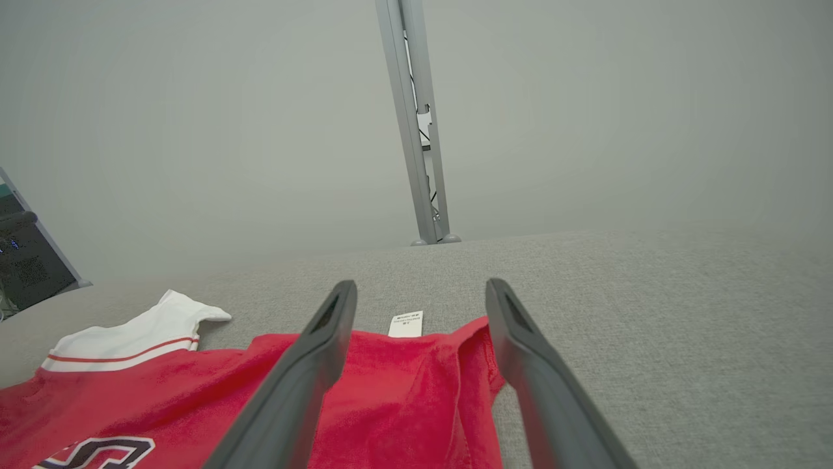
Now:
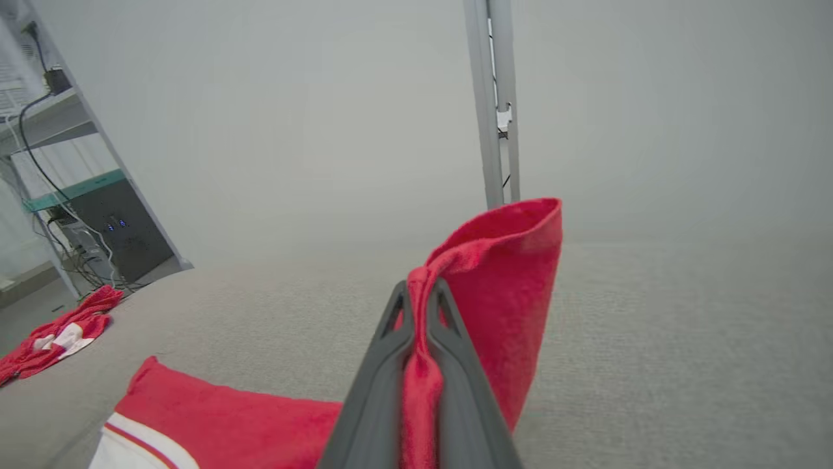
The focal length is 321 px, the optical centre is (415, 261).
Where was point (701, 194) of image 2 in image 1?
[607, 189]
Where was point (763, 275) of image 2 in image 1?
[655, 253]
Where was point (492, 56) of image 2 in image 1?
[408, 57]
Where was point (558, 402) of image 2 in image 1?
hidden
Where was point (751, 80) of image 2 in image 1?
[643, 82]
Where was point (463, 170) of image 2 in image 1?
[388, 171]
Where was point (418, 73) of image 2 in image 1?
[335, 72]
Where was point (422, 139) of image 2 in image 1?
[343, 140]
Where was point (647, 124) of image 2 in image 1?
[556, 124]
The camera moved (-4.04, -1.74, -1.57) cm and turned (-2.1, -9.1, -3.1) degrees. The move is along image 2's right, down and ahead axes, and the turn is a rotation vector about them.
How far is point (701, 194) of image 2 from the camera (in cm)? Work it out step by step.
In image 1: (607, 189)
Lens distortion: too large to triangulate
Estimated depth ≈ 56.0 cm
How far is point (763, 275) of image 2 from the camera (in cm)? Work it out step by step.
In image 1: (655, 253)
Lens distortion: too large to triangulate
Estimated depth ≈ 27.4 cm
